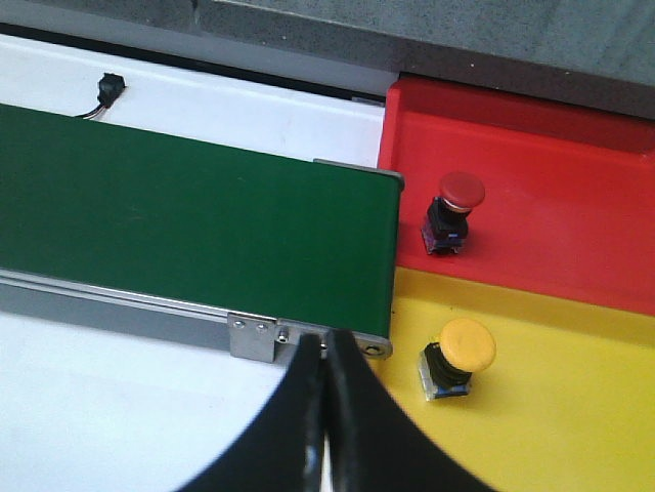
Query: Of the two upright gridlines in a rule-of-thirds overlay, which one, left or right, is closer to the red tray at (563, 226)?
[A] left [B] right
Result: [B] right
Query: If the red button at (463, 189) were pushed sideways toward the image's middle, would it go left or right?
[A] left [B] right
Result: [A] left
